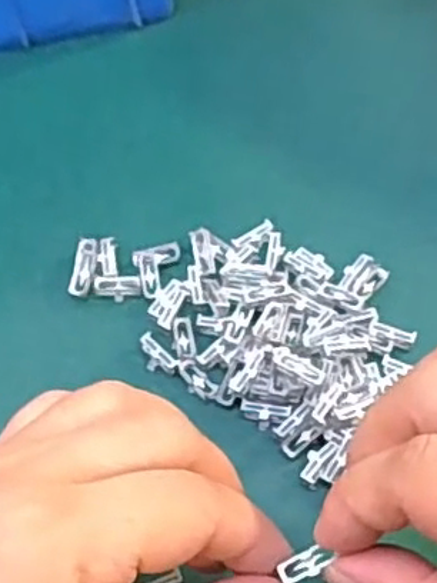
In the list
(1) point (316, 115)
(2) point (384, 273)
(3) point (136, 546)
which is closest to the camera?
(3) point (136, 546)

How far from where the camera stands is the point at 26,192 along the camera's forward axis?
34.2 centimetres

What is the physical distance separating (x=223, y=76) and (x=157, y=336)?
4.89 inches

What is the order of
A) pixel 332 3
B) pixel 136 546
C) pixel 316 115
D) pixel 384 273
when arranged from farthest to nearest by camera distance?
pixel 332 3 > pixel 316 115 > pixel 384 273 > pixel 136 546

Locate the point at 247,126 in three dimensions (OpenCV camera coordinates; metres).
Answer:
(0.012, -0.064, 0.350)

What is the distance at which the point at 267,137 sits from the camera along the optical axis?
34.6 centimetres

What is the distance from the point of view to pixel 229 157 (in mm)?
343

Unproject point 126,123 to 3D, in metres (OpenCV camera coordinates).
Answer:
(-0.036, -0.065, 0.358)

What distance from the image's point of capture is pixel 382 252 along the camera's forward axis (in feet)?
1.018

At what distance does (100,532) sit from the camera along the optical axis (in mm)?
180

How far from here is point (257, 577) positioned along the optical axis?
0.685 ft

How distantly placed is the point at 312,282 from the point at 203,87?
0.105 metres

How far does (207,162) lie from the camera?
13.50 inches

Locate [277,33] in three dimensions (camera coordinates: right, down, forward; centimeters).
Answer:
(2.6, -10.7, 37.8)

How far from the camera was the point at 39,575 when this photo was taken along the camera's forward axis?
0.569ft

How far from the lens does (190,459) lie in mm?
208

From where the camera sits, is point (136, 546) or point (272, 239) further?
point (272, 239)

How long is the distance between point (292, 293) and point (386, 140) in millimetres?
82

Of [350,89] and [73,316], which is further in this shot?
[350,89]

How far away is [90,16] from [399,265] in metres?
0.169

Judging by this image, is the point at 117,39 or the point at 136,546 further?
the point at 117,39

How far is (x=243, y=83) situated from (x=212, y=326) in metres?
0.116

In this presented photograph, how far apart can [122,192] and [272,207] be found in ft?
0.191
